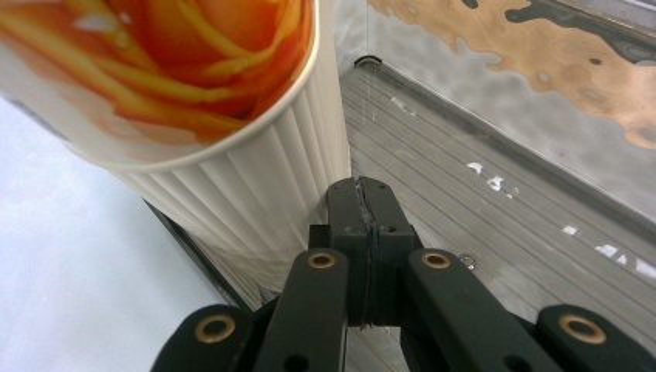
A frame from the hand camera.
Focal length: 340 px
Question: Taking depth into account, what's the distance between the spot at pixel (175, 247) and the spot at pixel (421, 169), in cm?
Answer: Approx. 13.7 centimetres

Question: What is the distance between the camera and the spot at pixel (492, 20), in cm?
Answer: Approx. 14.6 centimetres

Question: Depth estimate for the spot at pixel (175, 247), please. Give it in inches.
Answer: Approx. 7.0 inches

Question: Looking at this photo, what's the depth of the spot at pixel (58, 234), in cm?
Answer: Approx. 18.9 centimetres

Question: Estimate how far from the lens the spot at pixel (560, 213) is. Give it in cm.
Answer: Approx. 16.2 centimetres

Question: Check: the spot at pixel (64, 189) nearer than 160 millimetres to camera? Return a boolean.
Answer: False

